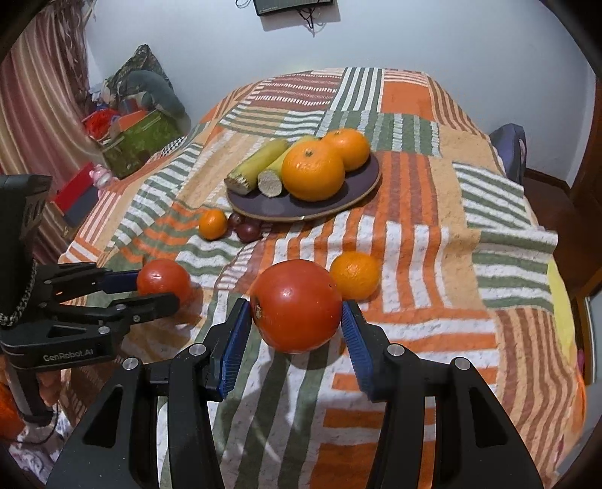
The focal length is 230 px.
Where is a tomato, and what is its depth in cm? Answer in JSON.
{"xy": [295, 298], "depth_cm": 10.2}
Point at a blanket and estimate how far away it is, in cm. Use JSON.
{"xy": [461, 246], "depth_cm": 16.4}
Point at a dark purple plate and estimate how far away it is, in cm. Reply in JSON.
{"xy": [283, 207], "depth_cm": 25.2}
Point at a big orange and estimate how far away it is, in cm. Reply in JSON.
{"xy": [312, 173], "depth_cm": 21.3}
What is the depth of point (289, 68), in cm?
100.3
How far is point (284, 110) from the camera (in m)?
0.421
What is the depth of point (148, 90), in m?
1.035
